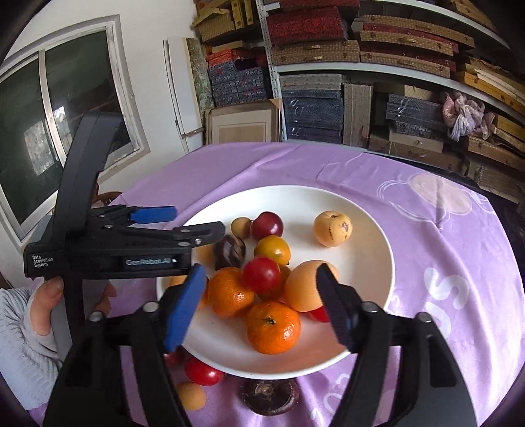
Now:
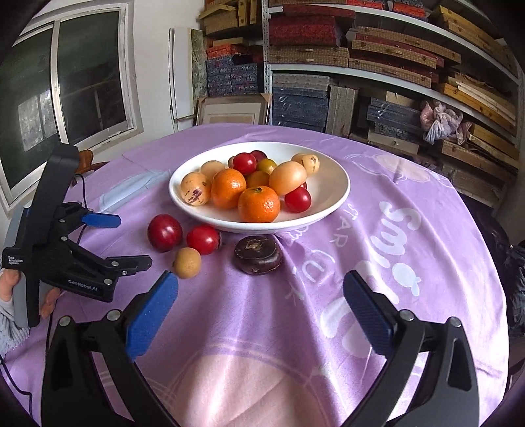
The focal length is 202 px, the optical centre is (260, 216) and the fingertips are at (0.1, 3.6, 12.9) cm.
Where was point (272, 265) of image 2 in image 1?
[287, 409]
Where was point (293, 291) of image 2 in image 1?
out of view
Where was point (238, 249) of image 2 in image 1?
[246, 393]
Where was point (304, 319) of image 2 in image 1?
out of view
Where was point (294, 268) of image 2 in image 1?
[314, 409]
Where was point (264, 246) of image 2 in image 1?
[277, 393]
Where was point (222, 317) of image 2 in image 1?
out of view
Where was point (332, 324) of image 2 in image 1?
out of view
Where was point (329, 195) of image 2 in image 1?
[369, 285]
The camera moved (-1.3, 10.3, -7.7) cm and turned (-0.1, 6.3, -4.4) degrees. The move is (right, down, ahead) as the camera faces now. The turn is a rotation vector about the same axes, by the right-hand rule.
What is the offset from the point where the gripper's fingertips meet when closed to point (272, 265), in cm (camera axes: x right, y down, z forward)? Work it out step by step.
Same point in image 1: (287, 409)
Lens distortion: too large to triangulate
Depth by eye ~ 17.2 cm
Right of the camera = (x - centre x) * depth / focal length = (272 - 260) * 17.2 / 202 = 1.0 cm
Down from the camera = (y - centre y) * depth / focal length = (265 - 216) * 17.2 / 202 = 4.2 cm
From the fingertips = (right, down, depth) - fingertips = (1.0, 4.2, 17.2) - (0.1, 3.6, 12.9) = (0.9, 0.6, 4.3) cm
Between the fingers? no
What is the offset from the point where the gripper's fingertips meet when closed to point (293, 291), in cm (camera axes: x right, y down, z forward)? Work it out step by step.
Same point in image 1: out of view, so can't triangulate
Depth by eye ~ 16.5 cm
Right of the camera ~ 2.9 cm
Down from the camera ~ 6.5 cm
From the fingertips = (right, down, depth) - fingertips = (2.9, 6.5, 16.5) - (0.1, 3.6, 12.9) = (2.8, 2.9, 3.6) cm
Between the fingers? no
